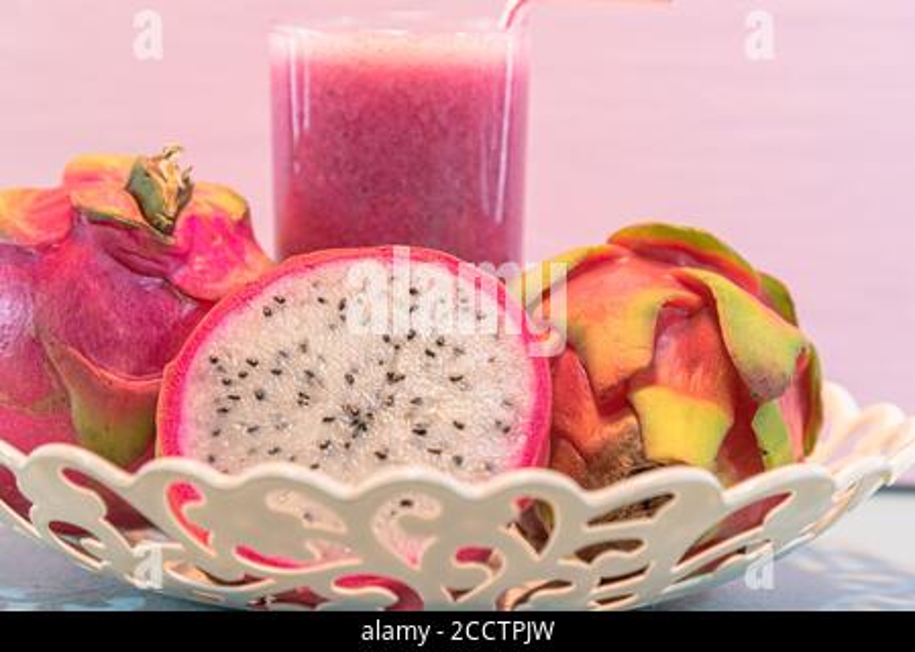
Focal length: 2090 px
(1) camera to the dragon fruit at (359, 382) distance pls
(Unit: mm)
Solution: about 530 mm
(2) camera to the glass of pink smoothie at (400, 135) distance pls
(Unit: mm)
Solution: about 609 mm
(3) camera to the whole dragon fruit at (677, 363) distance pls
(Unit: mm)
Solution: about 530 mm
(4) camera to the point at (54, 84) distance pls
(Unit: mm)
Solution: about 774 mm
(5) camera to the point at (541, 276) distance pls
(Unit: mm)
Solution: about 559 mm
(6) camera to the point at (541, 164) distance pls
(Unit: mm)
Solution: about 785 mm
